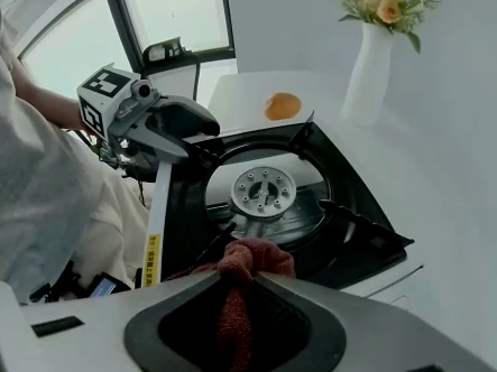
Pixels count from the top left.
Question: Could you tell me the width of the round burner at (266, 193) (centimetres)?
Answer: 6.7 cm.

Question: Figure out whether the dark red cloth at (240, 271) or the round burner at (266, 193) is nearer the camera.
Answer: The dark red cloth.

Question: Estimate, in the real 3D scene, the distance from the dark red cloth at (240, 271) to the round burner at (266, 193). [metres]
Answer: 0.102 m.

